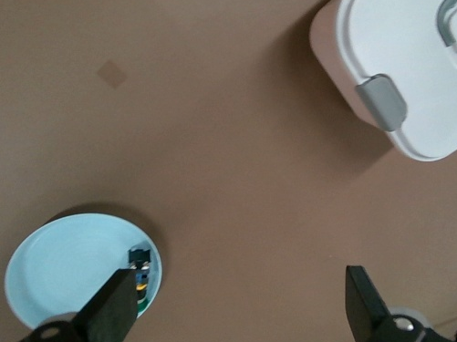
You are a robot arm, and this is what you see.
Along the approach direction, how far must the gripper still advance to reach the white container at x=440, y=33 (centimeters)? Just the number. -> 22.5
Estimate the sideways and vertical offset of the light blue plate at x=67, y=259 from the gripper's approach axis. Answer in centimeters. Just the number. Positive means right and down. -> [-25.4, 12.3]
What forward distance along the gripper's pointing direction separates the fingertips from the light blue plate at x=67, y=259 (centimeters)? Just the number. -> 29.1
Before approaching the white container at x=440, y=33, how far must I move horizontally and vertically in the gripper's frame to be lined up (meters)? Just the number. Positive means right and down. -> [0.196, -0.157]
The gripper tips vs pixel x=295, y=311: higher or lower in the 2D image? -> higher
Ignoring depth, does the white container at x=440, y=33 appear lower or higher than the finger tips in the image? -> higher
